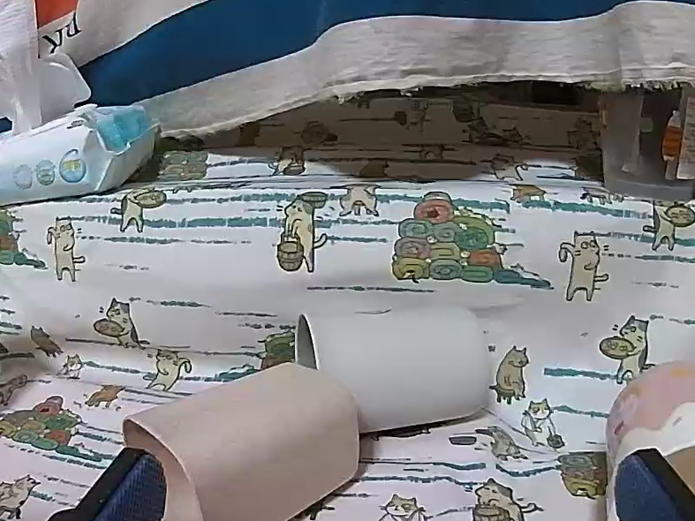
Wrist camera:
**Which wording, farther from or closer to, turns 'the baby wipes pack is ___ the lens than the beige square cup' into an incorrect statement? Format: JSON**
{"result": "closer to"}

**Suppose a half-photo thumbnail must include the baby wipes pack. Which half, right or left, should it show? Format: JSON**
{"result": "left"}

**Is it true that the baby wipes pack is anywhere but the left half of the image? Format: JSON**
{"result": "no"}

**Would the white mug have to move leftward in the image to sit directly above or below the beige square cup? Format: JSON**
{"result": "yes"}

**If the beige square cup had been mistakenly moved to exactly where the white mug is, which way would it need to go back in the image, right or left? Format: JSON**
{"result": "left"}

